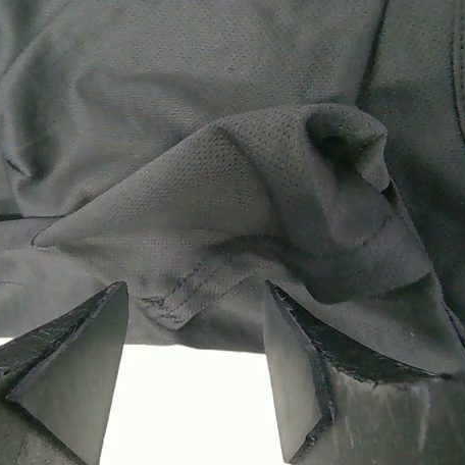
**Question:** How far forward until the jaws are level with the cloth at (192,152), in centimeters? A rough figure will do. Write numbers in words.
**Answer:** Two centimetres.

